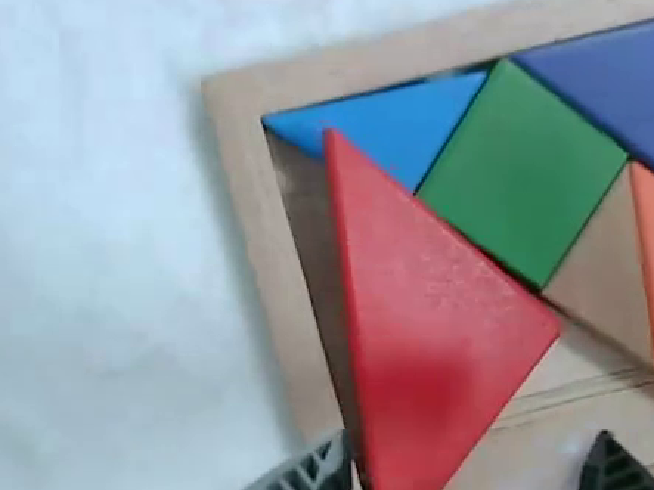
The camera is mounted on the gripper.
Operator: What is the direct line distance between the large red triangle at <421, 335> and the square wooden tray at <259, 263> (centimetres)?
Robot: approx 3.6 centimetres
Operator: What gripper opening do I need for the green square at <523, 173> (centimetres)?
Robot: 3.2 centimetres wide.
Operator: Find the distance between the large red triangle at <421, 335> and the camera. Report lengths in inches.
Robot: About 5.3 inches.
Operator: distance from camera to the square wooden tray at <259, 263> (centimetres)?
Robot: Approximately 13.5 centimetres.
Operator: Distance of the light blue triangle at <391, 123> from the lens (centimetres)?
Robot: Maybe 12.9 centimetres.
